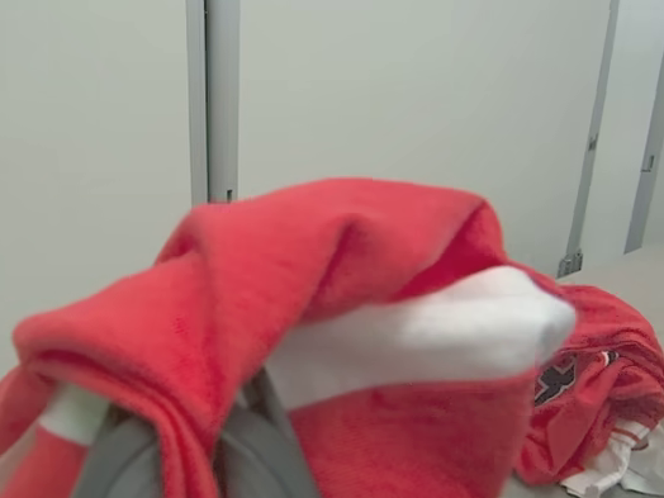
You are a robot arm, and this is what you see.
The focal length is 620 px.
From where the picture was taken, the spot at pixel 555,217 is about 1565 millimetres away.
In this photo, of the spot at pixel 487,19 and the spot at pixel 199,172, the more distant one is the spot at pixel 487,19.
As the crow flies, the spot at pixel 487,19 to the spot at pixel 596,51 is 446 millimetres.
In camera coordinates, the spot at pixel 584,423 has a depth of 468 millimetres.
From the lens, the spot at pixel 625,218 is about 1477 millimetres away.
